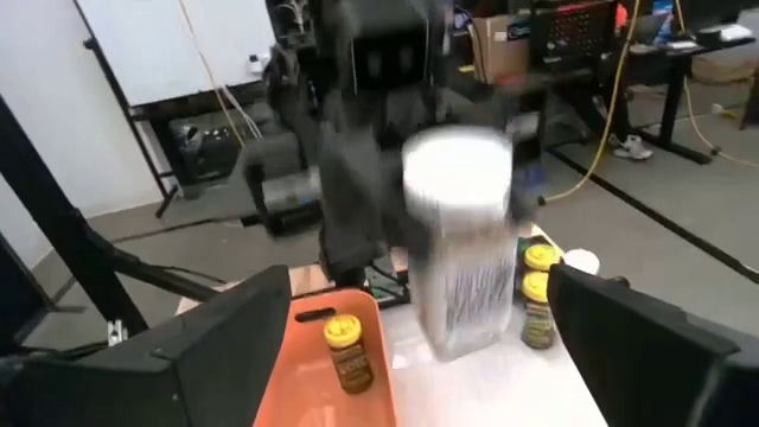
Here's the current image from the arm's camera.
What horizontal-and-vertical displacement aligns the gripper with the yellow-lidded spice jar located at <344, 325>? No need to be exact. Spell it out.
sixty-two millimetres to the left, two hundred fifty-five millimetres down
Estimate how much forward motion is left before the fingertips come level with the yellow-lidded spice jar located at <344, 325>. No need to be exact. Spell it out.
three hundred twenty-five millimetres
